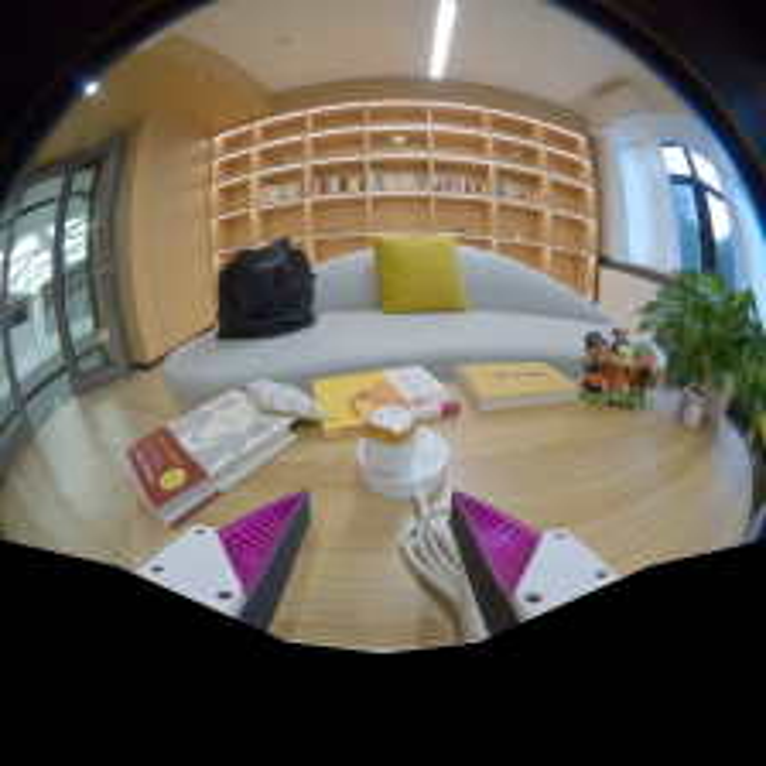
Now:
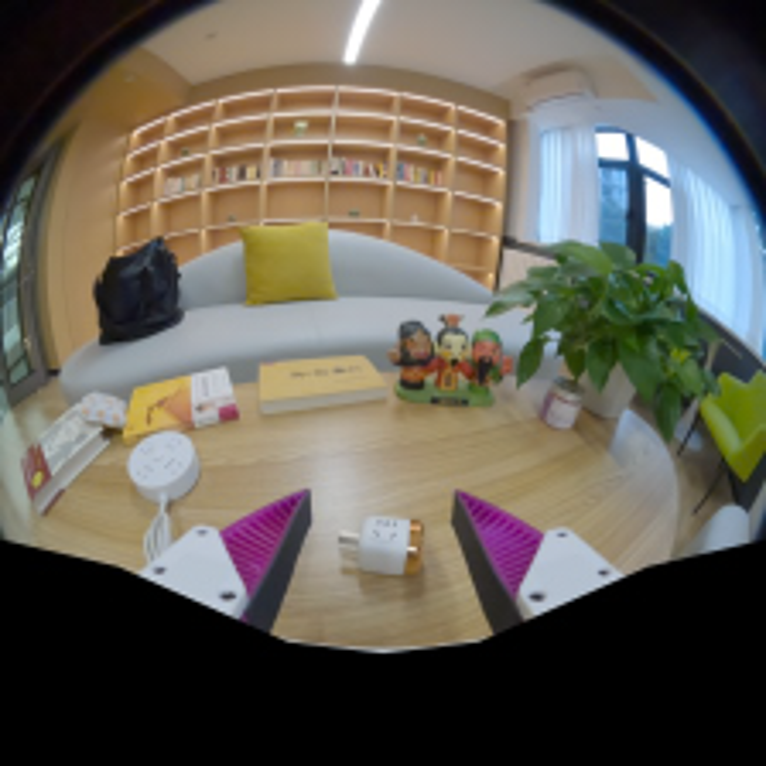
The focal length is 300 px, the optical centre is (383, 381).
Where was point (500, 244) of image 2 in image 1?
[597, 263]
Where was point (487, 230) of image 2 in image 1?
[583, 249]
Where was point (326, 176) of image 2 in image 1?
[431, 190]
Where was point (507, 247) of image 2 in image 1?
[603, 267]
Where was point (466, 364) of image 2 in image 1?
[631, 372]
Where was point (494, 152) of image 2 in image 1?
[580, 169]
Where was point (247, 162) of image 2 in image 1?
[348, 174]
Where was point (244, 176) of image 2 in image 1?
[346, 188]
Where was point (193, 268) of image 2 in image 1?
[323, 271]
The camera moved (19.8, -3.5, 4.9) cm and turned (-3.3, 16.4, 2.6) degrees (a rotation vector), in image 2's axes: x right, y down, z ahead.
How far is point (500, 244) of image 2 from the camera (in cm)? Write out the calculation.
Match in image 1: (597, 263)
Lens distortion: too large to triangulate
Depth by eye ~ 273.4 cm
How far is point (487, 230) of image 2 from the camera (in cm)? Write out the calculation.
Match in image 1: (583, 249)
Lens distortion: too large to triangulate
Depth by eye ~ 273.8 cm
